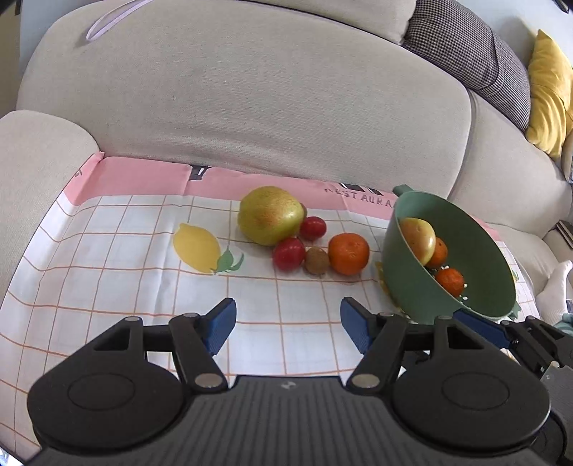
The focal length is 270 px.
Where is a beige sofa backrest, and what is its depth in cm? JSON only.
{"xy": [250, 96], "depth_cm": 36.7}
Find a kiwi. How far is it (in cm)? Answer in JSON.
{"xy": [317, 260], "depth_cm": 27.2}
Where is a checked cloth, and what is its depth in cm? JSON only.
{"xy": [143, 286], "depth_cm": 21.9}
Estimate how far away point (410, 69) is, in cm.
39.2
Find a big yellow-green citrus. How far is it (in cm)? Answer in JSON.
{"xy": [269, 214], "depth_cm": 25.9}
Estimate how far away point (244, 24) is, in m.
0.32
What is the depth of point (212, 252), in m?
0.27
